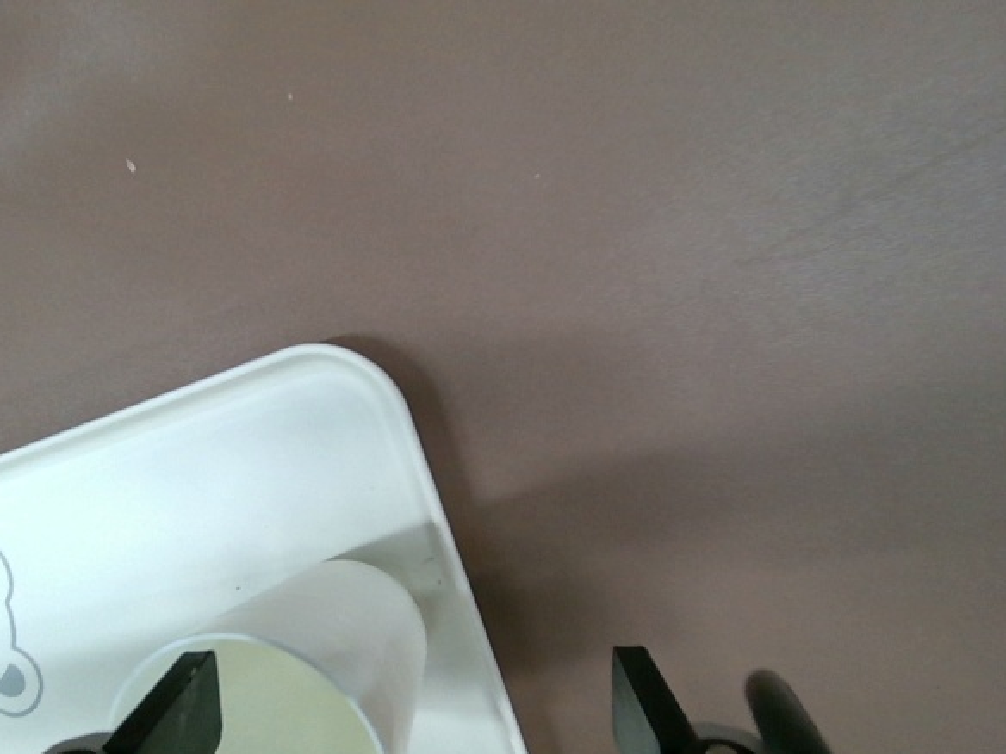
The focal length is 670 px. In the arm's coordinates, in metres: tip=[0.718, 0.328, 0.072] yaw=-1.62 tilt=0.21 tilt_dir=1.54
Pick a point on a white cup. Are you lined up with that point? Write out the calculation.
White cup: pixel (319, 655)
Where the gripper would land: (466, 566)
Offset right in the picture ≈ -0.021 m
Offset up in the picture ≈ 0.003 m
Picture right, in the arm's axes = (cos(yaw), sin(yaw)) = (cos(-1.62), sin(-1.62)) = (-0.049, -0.999)
Picture up, in the arm's axes = (-sin(yaw), cos(yaw)) = (0.999, -0.049)
Move = offset right × picture right + offset up × picture up = -0.021 × (-0.049, -0.999) + 0.003 × (0.999, -0.049) = (0.004, 0.021) m
New position = tip + move = (0.718, 0.328) + (0.004, 0.021) = (0.722, 0.349) m
Distance to move = √(0.004² + 0.021²) = 0.021 m
Lined up (within 0.02 m)? 0.021 ≥ 0.02, so no
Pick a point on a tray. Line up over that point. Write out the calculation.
Tray: pixel (81, 550)
Where the gripper would land: (466, 566)
Offset right in the picture ≈ -0.154 m
Offset up in the picture ≈ -0.004 m
Picture right, in the arm's axes = (cos(yaw), sin(yaw)) = (cos(-1.62), sin(-1.62)) = (-0.049, -0.999)
Picture up, in the arm's axes = (-sin(yaw), cos(yaw)) = (0.999, -0.049)
Move = offset right × picture right + offset up × picture up = -0.154 × (-0.049, -0.999) + (-0.004) × (0.999, -0.049) = (0.004, 0.154) m
New position = tip + move = (0.718, 0.328) + (0.004, 0.154) = (0.722, 0.482) m
Distance to move = √(0.004² + 0.154²) = 0.154 m
Lined up before moving (within 0.02 m)? 0.154 ≥ 0.02, so no
